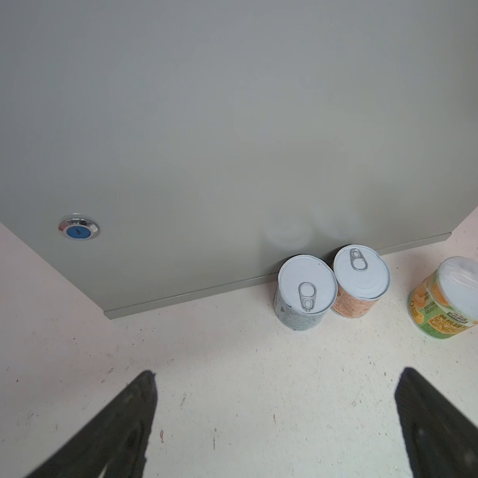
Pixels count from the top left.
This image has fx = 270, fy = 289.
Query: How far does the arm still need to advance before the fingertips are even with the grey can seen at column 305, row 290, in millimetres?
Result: 202 mm
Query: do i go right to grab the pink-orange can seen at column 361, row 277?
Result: Yes
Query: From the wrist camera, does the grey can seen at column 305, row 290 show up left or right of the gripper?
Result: Right
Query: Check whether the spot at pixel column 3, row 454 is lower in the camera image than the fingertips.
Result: Yes
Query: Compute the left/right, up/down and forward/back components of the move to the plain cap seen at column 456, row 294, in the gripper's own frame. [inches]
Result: 8.5 in to the right; 4.4 in down; 7.4 in forward
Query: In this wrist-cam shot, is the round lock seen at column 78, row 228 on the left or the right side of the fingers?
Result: Left
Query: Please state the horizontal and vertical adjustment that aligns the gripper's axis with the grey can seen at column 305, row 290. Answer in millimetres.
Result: 41 mm to the right; 115 mm down
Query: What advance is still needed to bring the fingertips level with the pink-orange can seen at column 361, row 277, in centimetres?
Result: 22.1 cm
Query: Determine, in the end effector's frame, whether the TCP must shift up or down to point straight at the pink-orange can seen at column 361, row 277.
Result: Down
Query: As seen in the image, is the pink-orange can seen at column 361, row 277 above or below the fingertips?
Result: Above
